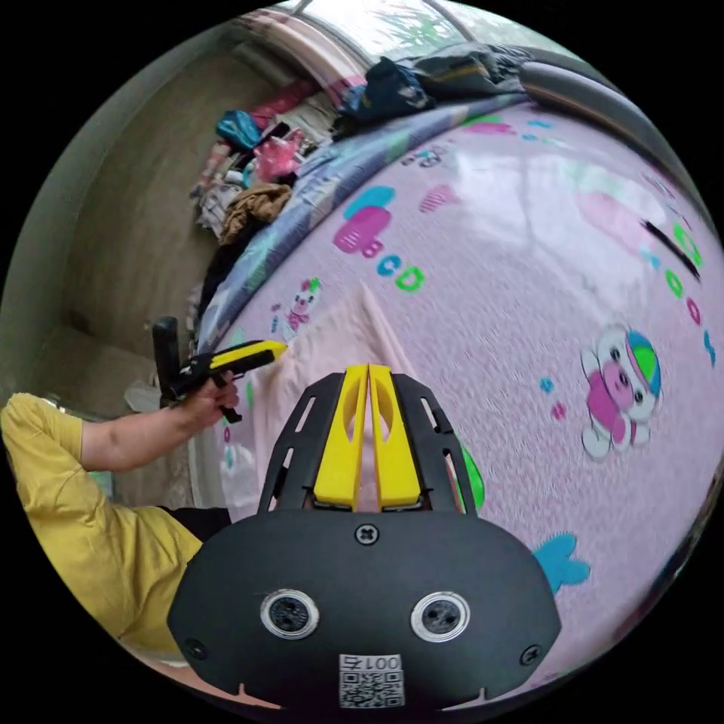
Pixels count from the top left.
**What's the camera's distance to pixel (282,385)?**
About 33.6 cm.

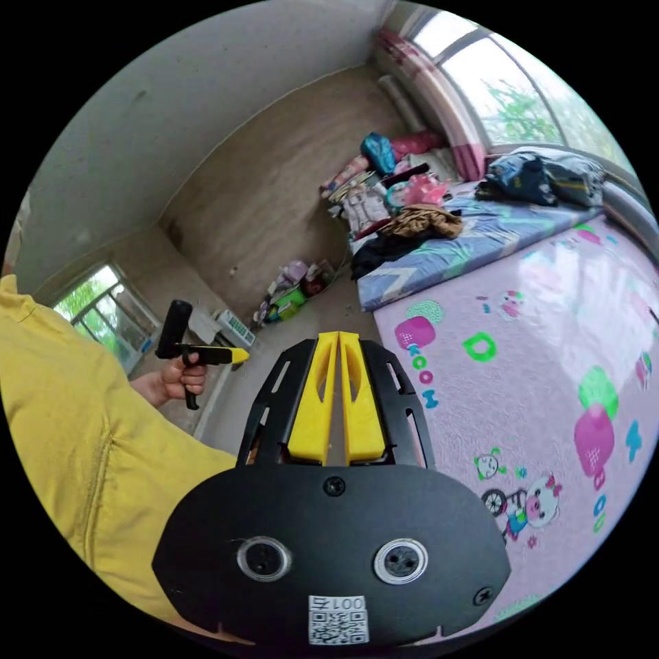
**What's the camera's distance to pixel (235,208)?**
About 180.6 cm.

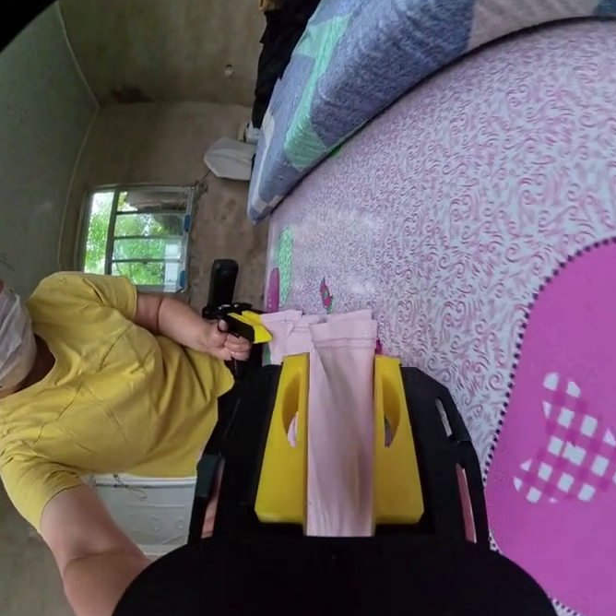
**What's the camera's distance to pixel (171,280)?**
About 252.5 cm.

